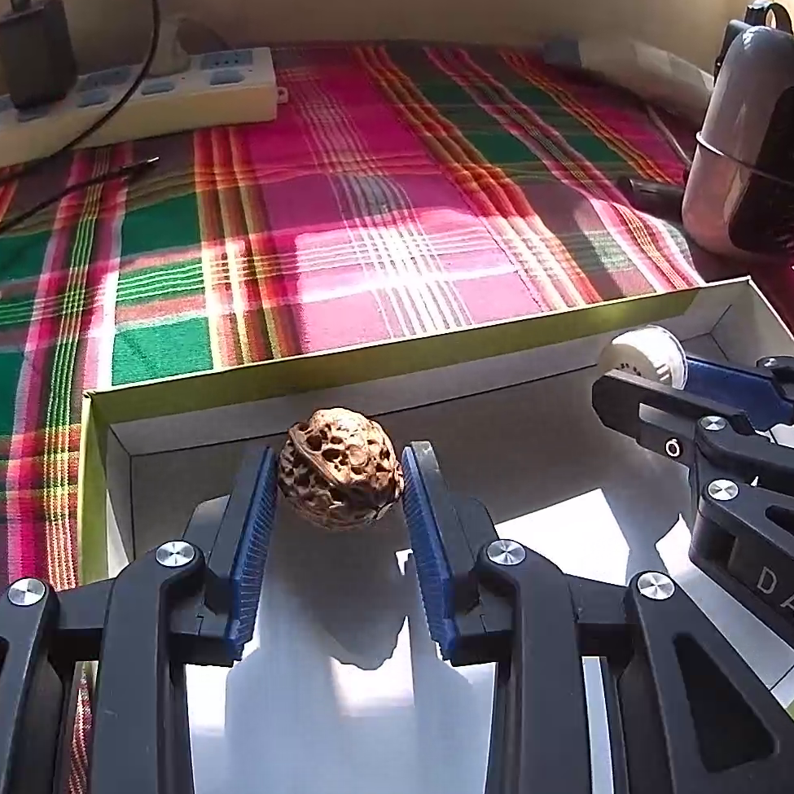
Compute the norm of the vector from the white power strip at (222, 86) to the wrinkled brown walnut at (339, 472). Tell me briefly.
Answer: About 239 mm, straight-line.
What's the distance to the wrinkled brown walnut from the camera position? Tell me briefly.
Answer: Close to 109 mm.
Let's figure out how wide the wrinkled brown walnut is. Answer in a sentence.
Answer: It's about 28 mm across.
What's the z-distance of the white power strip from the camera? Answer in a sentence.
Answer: I'd say 261 mm.
